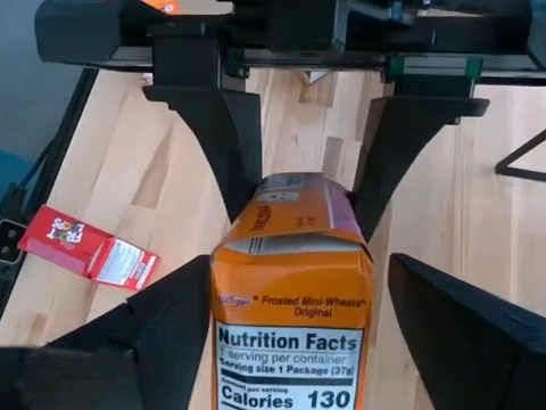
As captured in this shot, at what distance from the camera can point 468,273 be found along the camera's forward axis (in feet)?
1.323

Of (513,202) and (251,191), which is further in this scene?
(513,202)

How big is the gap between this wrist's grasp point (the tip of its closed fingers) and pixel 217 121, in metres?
0.057

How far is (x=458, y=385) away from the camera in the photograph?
0.237ft

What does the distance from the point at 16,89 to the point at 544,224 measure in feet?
5.776

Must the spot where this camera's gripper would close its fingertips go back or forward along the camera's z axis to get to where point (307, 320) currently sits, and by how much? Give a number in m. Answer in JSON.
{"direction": "back", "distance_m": 0.019}

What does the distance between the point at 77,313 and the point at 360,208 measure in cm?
38.3

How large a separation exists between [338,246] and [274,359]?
0.108 feet

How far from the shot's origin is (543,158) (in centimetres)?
44.0

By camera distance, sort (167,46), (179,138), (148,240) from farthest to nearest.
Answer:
(179,138), (148,240), (167,46)

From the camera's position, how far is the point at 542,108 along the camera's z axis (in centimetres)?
45.9

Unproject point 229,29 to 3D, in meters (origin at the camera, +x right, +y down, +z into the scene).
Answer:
(-0.014, -0.058, 0.121)

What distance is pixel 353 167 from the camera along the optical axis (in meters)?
0.444

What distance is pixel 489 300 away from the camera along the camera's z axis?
74 mm

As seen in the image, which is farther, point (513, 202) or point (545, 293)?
point (513, 202)

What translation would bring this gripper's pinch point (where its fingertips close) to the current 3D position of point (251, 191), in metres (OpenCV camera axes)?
(-0.018, -0.024, 0.034)

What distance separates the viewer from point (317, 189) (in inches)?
4.95

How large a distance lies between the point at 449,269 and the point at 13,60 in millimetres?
1800

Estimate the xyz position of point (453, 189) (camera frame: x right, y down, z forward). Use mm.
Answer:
(211, -18, 432)

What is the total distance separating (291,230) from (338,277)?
0.016 metres

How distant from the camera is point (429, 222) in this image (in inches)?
16.58

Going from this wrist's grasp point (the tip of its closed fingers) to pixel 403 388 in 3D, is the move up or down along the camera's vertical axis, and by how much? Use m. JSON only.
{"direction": "down", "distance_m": 0.168}

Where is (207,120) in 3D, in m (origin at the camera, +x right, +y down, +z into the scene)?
(-0.022, -0.029, 0.125)

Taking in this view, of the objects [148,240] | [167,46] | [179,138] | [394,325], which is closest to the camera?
[167,46]

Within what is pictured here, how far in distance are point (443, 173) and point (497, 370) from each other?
1.366ft

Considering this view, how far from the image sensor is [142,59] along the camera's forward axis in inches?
5.11

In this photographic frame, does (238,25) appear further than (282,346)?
Yes
